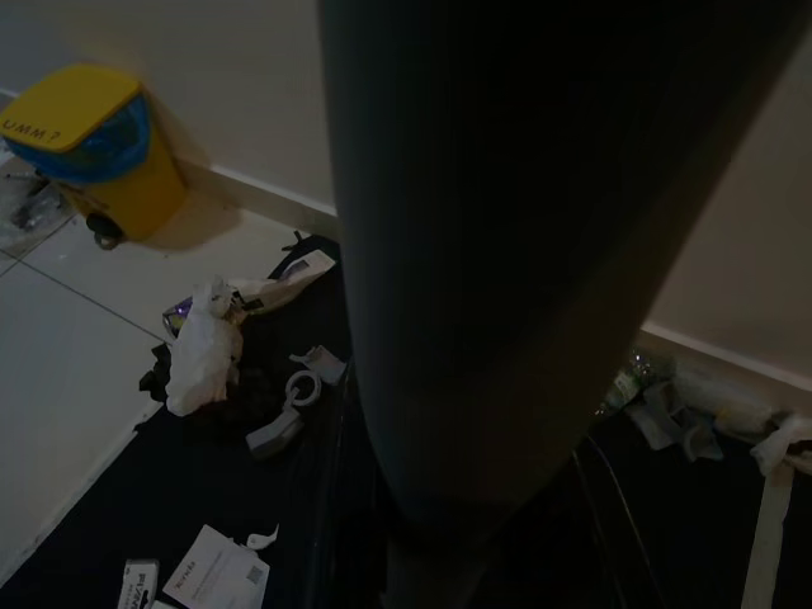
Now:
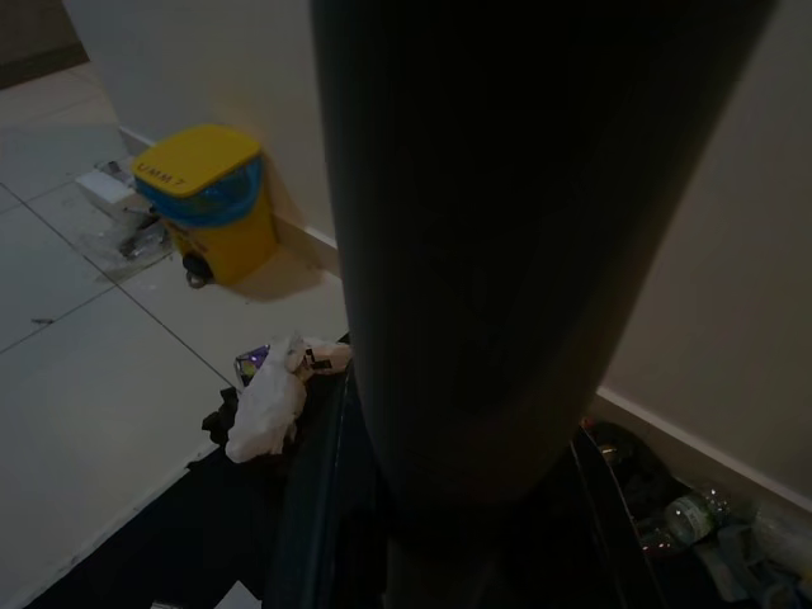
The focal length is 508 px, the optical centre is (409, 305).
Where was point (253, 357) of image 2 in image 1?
[180, 309]
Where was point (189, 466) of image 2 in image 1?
[137, 428]
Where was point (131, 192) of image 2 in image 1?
[9, 156]
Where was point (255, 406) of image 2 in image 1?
[187, 357]
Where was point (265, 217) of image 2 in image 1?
[165, 161]
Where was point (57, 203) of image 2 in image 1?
out of view
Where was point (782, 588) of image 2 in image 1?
[700, 428]
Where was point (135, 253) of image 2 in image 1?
[31, 222]
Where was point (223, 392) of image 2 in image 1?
[155, 350]
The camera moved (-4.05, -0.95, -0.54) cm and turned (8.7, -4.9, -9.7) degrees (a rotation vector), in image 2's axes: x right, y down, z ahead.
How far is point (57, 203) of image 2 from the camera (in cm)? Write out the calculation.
Match in image 1: out of view, so can't triangulate
Depth ≈ 108.5 cm
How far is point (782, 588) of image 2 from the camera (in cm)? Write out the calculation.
Match in image 1: (700, 428)
Lens distortion: small
Corrected for the turn = (700, 428) rotated by (-8.7, 4.9, 9.7) degrees = (745, 581)
Parallax in x = 745 - 782 = -37 px
Pixels from centre = 745 - 409 = 336 px
Depth = (focal length × move right - pixels from centre × move ahead) / parallax = (508 × (-4.05) - 336 × (-0.54)) / (-37) = (-2057.4 - (-181.44)) / (-37) = -1875.96 / (-37) = 50.7 cm
